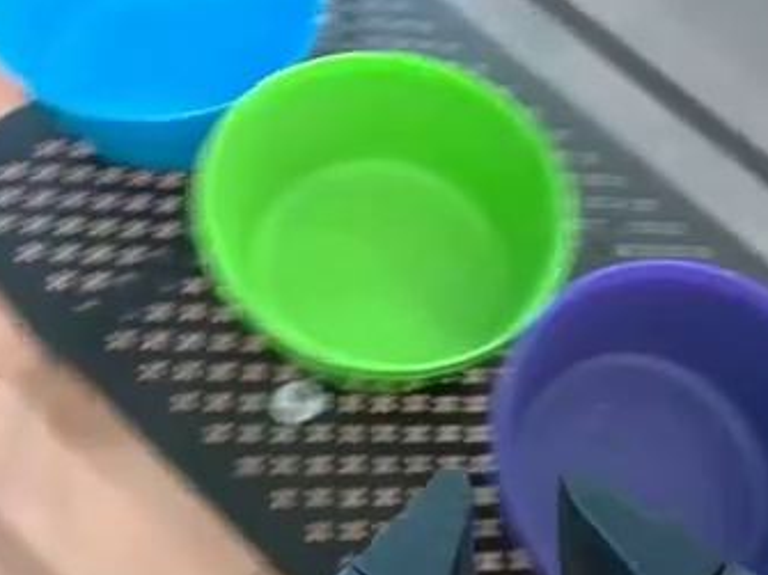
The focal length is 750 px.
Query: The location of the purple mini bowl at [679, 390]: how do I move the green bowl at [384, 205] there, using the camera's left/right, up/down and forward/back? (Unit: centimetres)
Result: Right 10.8 cm, then down 7.1 cm, then back 1.9 cm
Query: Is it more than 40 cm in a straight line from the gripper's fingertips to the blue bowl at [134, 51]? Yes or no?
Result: No
